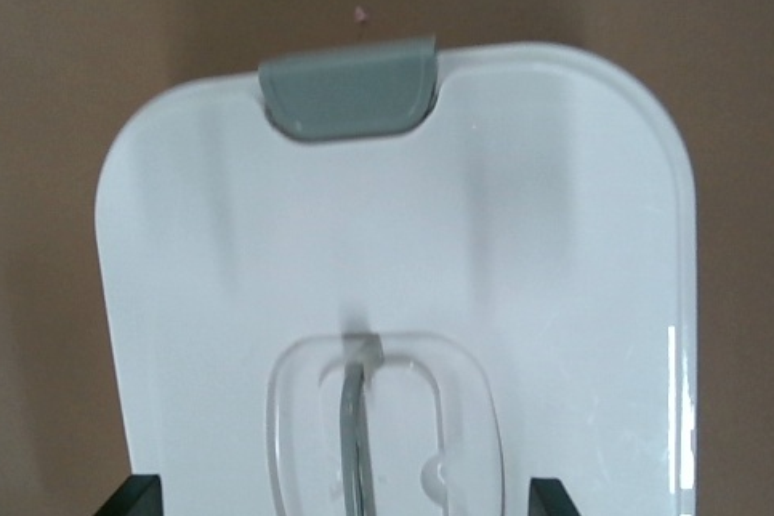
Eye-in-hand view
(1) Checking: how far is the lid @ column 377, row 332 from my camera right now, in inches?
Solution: 9.5 in
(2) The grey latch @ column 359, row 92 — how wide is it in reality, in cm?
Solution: 3.0 cm
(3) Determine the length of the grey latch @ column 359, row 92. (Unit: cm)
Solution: 6.1 cm
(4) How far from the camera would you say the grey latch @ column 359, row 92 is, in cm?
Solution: 21.7 cm
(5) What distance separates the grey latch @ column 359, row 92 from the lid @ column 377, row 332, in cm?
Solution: 9.0 cm
